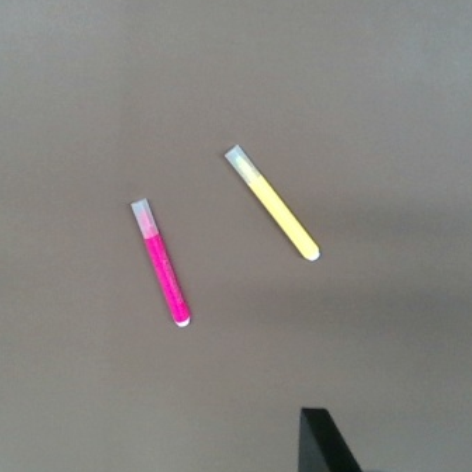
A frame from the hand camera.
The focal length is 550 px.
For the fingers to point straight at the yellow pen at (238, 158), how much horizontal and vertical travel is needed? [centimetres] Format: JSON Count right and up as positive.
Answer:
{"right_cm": 6.7, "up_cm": 7.9}
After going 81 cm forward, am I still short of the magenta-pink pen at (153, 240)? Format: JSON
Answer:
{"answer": false}
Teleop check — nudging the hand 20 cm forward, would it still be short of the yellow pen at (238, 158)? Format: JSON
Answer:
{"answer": true}
